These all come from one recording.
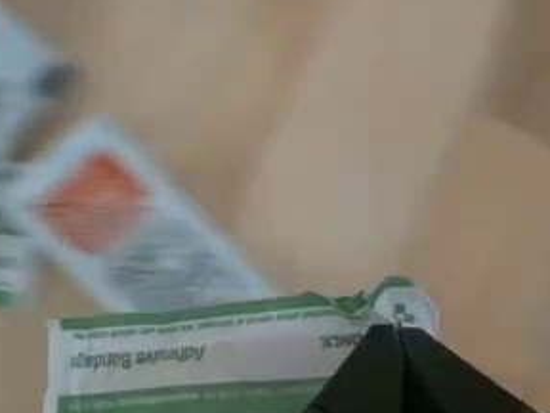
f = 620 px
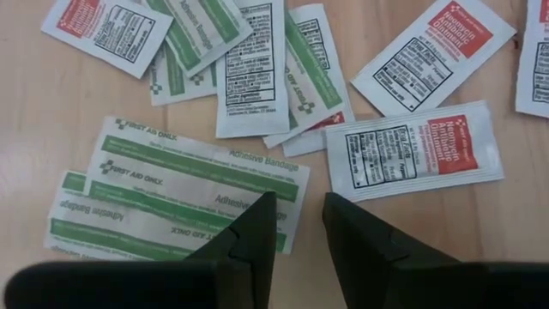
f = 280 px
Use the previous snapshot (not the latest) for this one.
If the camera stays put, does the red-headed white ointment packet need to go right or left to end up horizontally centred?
Right.
